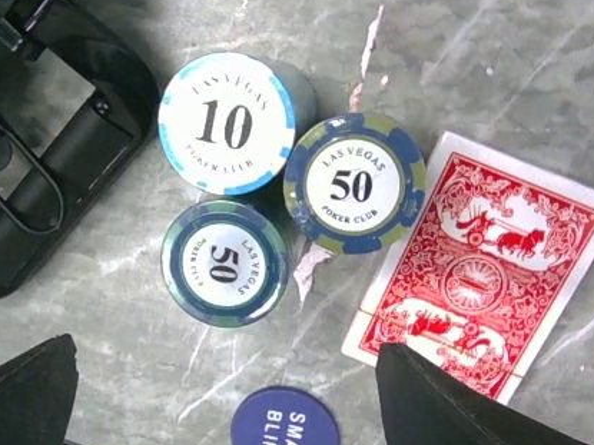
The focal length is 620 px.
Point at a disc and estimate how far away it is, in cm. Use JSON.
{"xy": [355, 166], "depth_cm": 17.3}
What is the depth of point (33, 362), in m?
0.122
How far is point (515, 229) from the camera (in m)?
0.214
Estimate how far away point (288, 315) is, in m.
0.260
